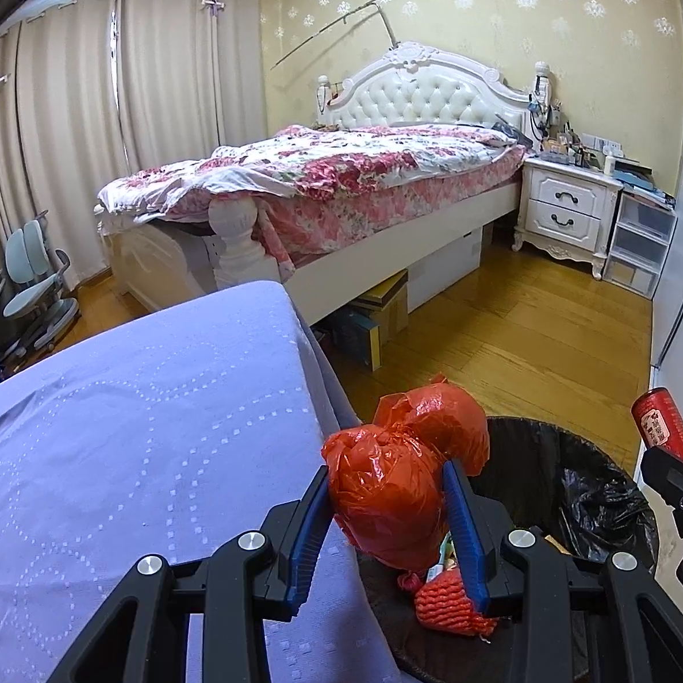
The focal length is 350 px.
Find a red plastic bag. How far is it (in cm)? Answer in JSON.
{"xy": [385, 476], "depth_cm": 10.0}
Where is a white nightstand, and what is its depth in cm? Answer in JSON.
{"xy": [567, 203], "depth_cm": 145.3}
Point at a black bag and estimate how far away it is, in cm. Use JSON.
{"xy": [555, 481], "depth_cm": 33.2}
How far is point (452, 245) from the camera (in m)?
1.34
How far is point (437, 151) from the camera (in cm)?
99.2
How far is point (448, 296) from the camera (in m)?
1.43
